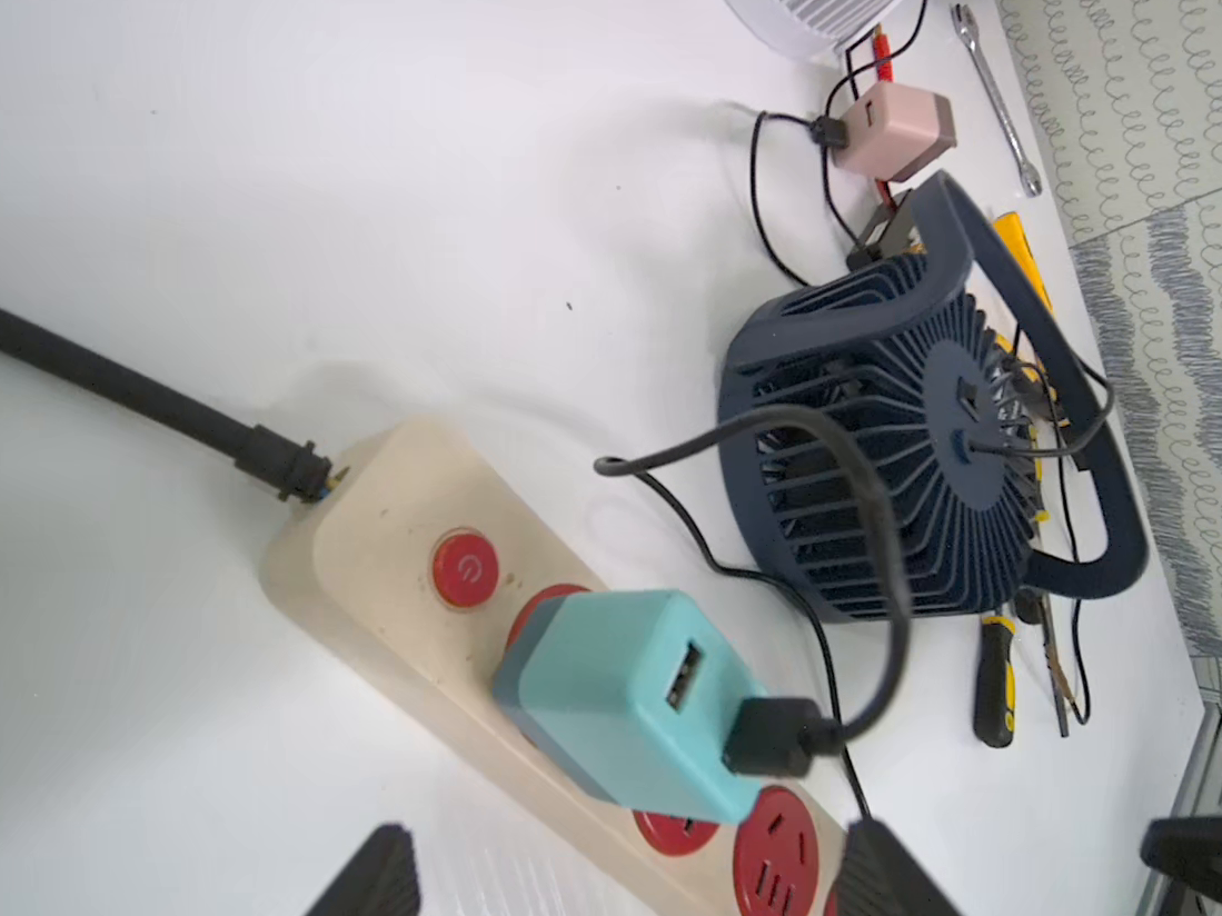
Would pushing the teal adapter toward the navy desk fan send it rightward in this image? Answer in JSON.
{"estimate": "yes"}

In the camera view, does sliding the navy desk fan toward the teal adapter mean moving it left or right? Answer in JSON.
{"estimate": "left"}

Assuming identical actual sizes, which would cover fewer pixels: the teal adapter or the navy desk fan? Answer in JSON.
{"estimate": "the navy desk fan"}

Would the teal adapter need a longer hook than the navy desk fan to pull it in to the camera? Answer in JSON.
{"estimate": "no"}

